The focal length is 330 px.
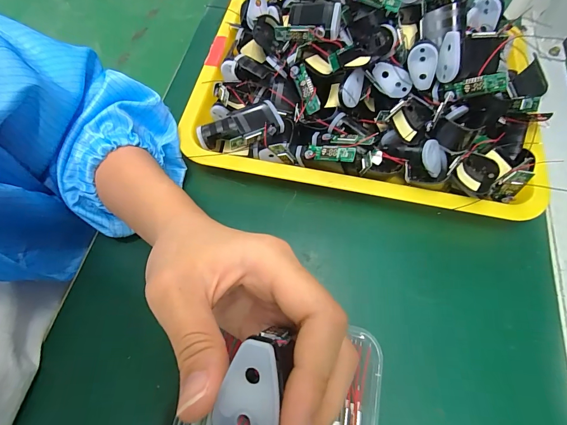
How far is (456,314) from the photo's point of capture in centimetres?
26.7

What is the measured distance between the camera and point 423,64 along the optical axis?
0.862ft

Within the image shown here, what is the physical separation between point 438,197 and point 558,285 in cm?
12.6

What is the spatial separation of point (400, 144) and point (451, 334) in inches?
6.36

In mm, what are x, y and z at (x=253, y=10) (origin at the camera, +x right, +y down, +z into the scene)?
(-31, -210, 338)

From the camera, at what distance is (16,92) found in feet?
0.650

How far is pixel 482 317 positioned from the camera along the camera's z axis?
0.266 m

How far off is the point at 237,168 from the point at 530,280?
0.882 ft

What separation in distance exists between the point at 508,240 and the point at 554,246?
3.7 centimetres

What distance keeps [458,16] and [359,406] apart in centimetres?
29.3

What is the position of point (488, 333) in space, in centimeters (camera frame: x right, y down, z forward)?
(16.4, 9.6, 26.0)

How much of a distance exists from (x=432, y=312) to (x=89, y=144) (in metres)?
0.301

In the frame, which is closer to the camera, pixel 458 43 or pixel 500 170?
pixel 458 43

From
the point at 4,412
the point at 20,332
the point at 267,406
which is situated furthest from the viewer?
the point at 20,332

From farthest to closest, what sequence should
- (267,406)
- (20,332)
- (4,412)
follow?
(20,332), (4,412), (267,406)

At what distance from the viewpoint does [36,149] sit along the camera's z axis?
0.773 feet

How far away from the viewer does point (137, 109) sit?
268 mm

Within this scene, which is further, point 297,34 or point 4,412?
point 297,34

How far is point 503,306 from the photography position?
26.9cm

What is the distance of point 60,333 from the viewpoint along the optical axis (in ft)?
0.849

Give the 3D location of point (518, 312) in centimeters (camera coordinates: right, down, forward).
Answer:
(19.2, 8.2, 26.7)

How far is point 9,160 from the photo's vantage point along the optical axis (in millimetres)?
217

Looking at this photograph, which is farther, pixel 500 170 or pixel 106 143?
pixel 500 170
